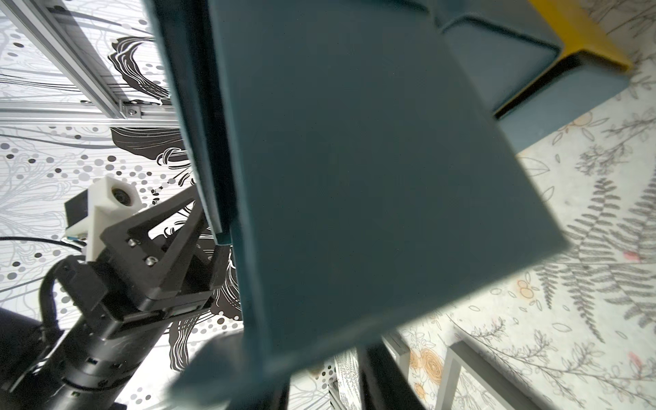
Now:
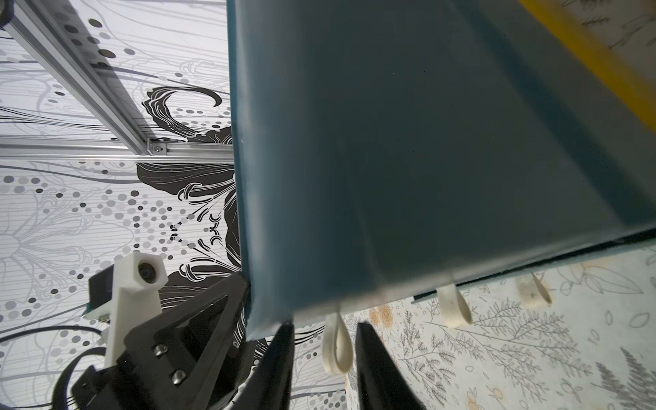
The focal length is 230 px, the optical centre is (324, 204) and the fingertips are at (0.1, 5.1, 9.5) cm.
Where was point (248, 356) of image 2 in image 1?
[221, 263]
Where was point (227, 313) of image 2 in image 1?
[193, 214]
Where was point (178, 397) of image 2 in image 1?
[151, 274]
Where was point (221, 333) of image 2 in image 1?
[188, 227]
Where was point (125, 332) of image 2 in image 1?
[101, 230]
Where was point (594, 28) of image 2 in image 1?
out of view
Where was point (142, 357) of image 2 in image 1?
[117, 247]
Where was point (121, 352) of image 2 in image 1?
[100, 251]
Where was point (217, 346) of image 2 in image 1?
[187, 238]
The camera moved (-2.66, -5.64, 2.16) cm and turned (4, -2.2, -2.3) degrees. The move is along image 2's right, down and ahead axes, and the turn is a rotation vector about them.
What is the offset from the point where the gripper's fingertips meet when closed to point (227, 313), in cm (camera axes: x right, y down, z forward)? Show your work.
Same point in image 1: (193, 214)
Lens distortion: small
With the camera's turn undone = (193, 214) rotated by (-4, 2.2, 2.3) degrees = (203, 225)
Disparity in y = 225 − 313 = -88 px
Pixels from centre = 225 − 204 = 21 px
Depth = (focal length × move down − pixels from centre × move ahead) / disparity = (230 × (-5.64) − 21 × 2.16) / (-88) = (-1297.2 − 45.36) / (-88) = -1342.56 / (-88) = 15.3 cm
Right of the camera ≈ -6.5 cm
Down from the camera ≈ 6.8 cm
Offset = (right, down, depth) − fingertips = (-6.5, 6.8, 15.3) − (0.1, 5.1, 9.5) = (-6.6, 1.7, 5.8) cm
Between the fingers? no
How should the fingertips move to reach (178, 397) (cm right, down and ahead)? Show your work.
Same point in image 1: (151, 274)
Lens distortion: small
With the camera's turn undone = (151, 274) rotated by (-4, 2.2, 2.3) degrees = (158, 283)
Disparity in y = 283 − 397 = -114 px
Pixels from centre = 283 − 204 = 79 px
Depth = (focal length × move down − pixels from centre × move ahead) / disparity = (230 × (-5.64) − 79 × 2.16) / (-114) = (-1297.2 − 170.64) / (-114) = -1467.84 / (-114) = 12.9 cm
Right of the camera ≈ -8.2 cm
Down from the camera ≈ 10.1 cm
Offset = (right, down, depth) − fingertips = (-8.2, 10.1, 12.9) − (0.1, 5.1, 9.5) = (-8.3, 5.0, 3.4) cm
Between the fingers? no
